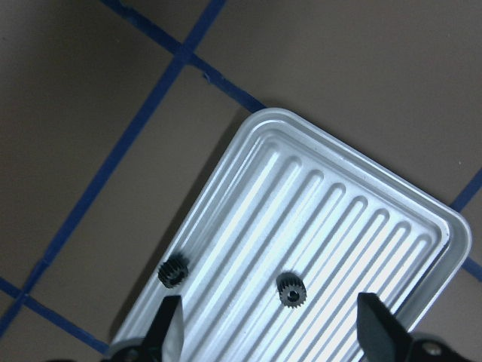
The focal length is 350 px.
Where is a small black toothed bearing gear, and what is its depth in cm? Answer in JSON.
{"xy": [173, 271], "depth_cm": 26.5}
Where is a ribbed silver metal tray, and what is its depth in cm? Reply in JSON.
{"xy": [290, 201], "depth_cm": 27.2}
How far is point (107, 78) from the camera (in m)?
0.261
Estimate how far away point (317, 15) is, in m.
0.250
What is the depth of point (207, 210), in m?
0.274
